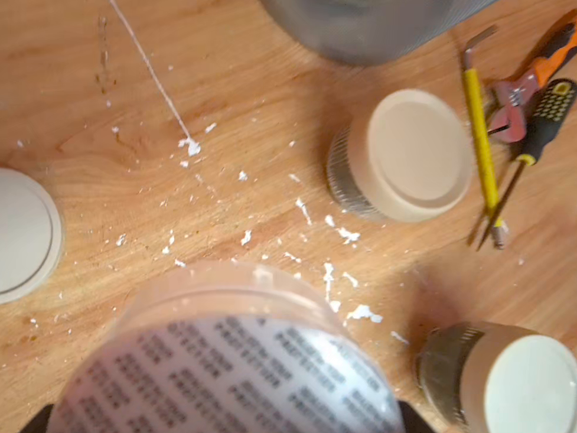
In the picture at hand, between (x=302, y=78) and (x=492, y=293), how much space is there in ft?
0.817

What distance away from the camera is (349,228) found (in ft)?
1.129

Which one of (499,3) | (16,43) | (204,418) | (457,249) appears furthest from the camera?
(499,3)

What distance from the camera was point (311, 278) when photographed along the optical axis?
325 millimetres

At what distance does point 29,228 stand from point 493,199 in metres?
0.388

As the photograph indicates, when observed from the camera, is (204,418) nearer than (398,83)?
Yes

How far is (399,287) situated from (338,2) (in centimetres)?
22.9

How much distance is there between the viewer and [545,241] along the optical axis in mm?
433

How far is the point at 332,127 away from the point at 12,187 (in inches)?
9.74

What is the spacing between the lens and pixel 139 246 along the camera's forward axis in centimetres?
27.1

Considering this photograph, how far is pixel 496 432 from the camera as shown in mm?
281

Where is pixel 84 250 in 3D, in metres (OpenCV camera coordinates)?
(-0.141, 0.022, 0.256)

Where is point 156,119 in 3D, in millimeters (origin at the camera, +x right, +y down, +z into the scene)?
(-100, -69, 284)

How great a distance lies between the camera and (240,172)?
12.14 inches

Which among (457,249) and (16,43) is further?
(457,249)

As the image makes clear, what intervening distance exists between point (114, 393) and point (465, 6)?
1.118ft

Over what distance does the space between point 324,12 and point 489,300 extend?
0.918 feet

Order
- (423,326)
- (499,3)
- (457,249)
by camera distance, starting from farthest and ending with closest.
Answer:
1. (499,3)
2. (457,249)
3. (423,326)

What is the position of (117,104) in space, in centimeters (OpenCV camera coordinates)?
(-12.6, -7.7, 27.3)

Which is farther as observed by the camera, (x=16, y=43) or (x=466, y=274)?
(x=466, y=274)

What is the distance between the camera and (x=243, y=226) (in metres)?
0.305

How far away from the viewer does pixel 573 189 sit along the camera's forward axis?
0.457 m

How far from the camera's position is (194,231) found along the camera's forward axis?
0.289 m
